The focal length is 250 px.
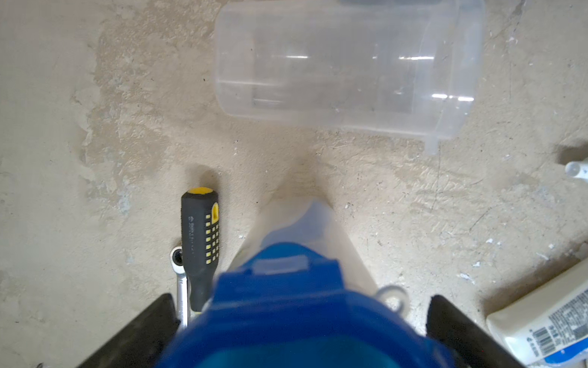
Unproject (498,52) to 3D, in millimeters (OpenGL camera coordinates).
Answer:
(156, 94, -182)

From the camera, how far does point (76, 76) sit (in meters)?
0.220

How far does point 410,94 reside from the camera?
0.406 feet

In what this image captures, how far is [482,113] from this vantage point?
18.8 centimetres

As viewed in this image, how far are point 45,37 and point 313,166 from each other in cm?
25.5

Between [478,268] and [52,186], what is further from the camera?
[52,186]

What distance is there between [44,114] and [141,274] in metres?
0.157

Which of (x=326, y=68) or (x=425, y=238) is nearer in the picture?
(x=326, y=68)

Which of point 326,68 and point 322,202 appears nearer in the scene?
point 326,68

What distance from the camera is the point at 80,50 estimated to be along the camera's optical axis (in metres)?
0.217

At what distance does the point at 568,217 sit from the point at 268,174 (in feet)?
0.769

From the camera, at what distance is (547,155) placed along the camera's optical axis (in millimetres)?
186

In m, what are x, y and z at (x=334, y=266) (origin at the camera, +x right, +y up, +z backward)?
(0.012, -0.022, -0.073)

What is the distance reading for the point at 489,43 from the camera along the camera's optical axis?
0.182 m

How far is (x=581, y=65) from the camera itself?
17.7 centimetres

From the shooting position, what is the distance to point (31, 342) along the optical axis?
0.826ft

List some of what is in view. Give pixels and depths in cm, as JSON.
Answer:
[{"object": "screwdriver", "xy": [200, 241], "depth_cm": 19.5}, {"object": "empty tumbler", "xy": [348, 65], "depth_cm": 12.7}]

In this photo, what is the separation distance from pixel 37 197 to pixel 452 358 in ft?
1.061
